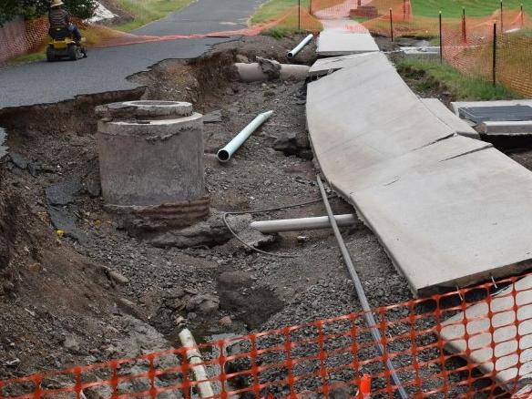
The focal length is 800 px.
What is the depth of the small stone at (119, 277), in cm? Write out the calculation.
Opposite edges: (108, 271), (127, 283)
Real span ≈ 23.0 cm
Apparent span = √((127 - 108)² + (283 - 271)²) = 22 px
Depth = focal length · real span / apparent span = 800 · 23.0 / 22 = 836.4 cm
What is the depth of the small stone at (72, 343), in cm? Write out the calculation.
Opposite edges: (71, 334), (71, 352)
Real span ≈ 13.9 cm
Apparent span = 352 - 334 = 18 px
Depth = focal length · real span / apparent span = 800 · 13.9 / 18 = 617.8 cm
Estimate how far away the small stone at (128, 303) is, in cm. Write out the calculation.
Opposite edges: (119, 298), (135, 305)
Real span ≈ 17.2 cm
Apparent span = √((135 - 119)² + (305 - 298)²) = 17 px
Depth = focal length · real span / apparent span = 800 · 17.2 / 17 = 809.4 cm
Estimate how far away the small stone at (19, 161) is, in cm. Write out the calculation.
Opposite edges: (8, 153), (27, 166)
Real span ≈ 27.3 cm
Apparent span = √((27 - 8)² + (166 - 153)²) = 23 px
Depth = focal length · real span / apparent span = 800 · 27.3 / 23 = 949.6 cm
